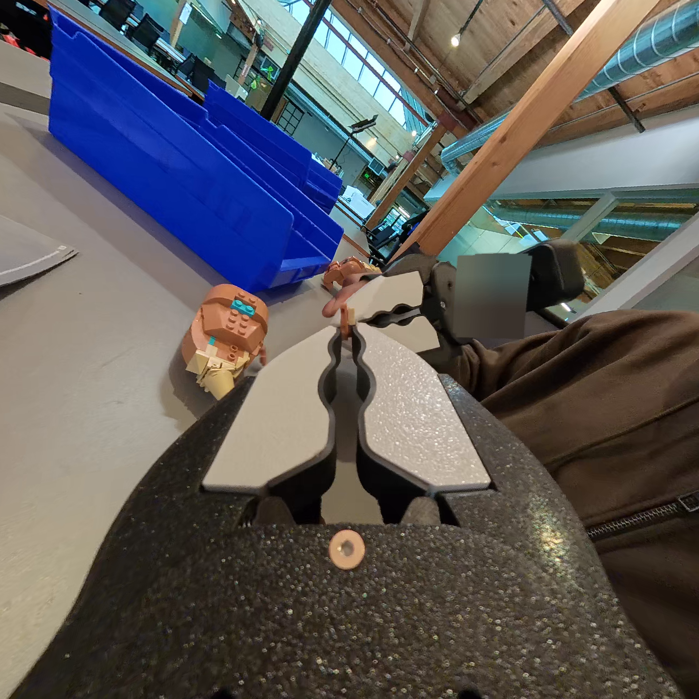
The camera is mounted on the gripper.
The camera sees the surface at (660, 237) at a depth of 2668 mm.
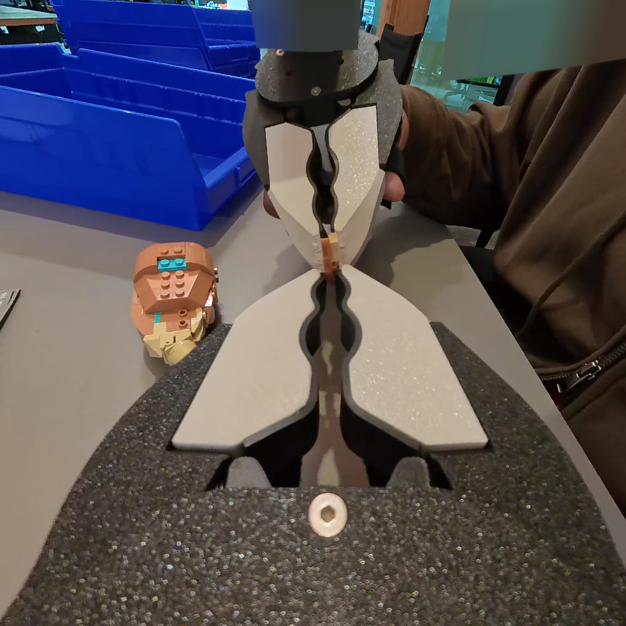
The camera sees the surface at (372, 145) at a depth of 161 mm.
